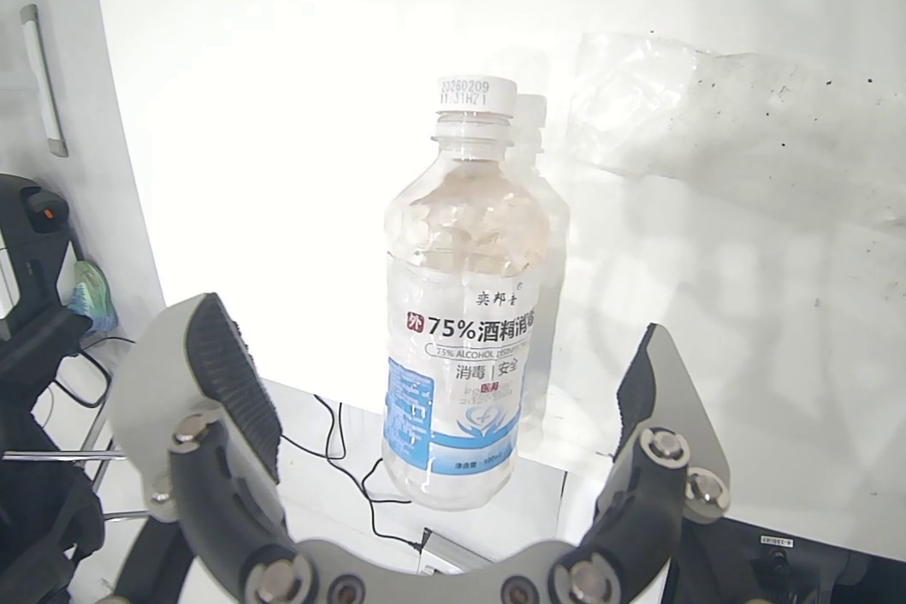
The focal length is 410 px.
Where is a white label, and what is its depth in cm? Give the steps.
Location: (457, 333)
Edge pixels: (389, 363), (523, 376)
Size in pixels = sqrt((523 - 389)**2 + (376 - 363)**2) = 135 px
True size ~ 5.5 cm
Distance = focal length * true size / size in pixels = 410 * 5.5 / 135 = 16.7 cm
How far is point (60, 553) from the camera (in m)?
1.070
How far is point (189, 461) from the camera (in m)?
0.073
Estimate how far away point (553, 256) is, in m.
0.186
